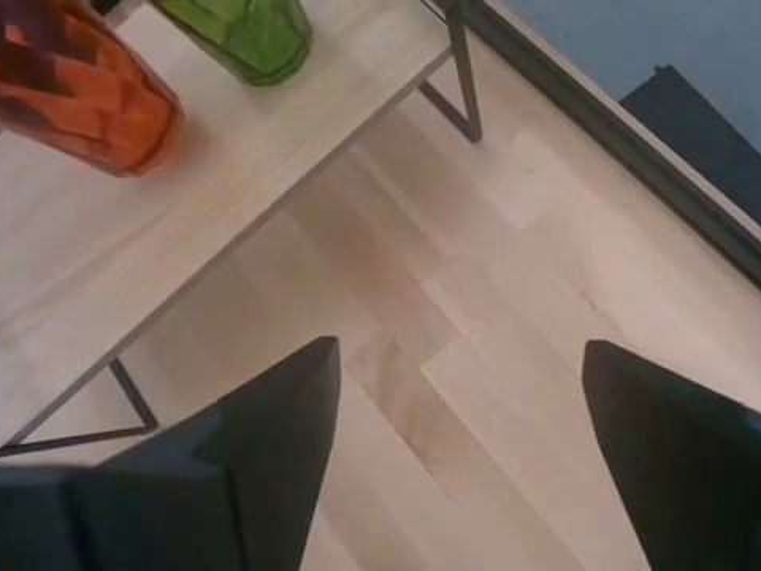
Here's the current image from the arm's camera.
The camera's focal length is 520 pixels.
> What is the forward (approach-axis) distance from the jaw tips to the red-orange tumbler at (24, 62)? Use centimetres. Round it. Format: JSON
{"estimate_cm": 16}
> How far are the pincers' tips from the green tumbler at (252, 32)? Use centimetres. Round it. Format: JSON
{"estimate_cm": 26}
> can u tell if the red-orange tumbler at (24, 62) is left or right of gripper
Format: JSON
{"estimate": "left"}
